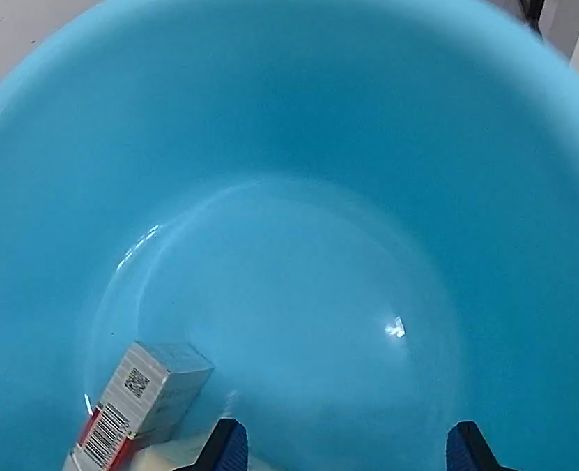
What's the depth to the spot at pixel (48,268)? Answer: 0.190 m
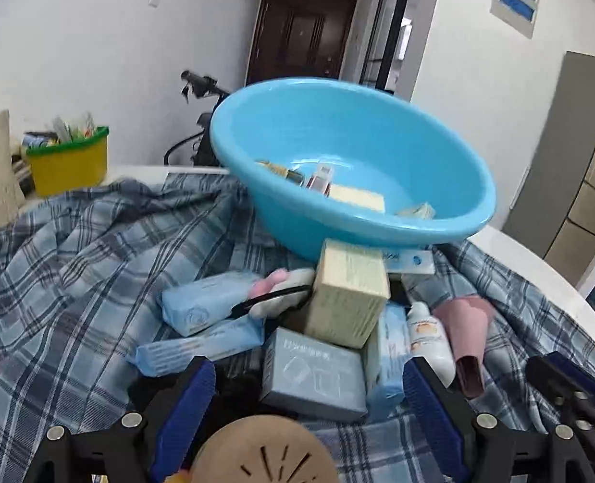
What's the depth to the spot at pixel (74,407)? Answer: 0.123 m
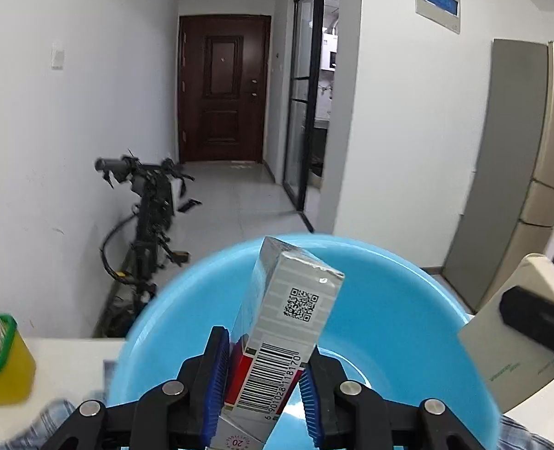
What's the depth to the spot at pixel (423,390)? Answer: 0.235 m
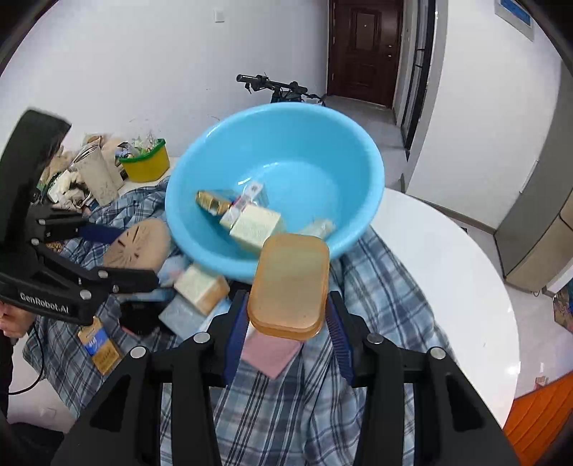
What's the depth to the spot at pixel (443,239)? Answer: 0.366 m
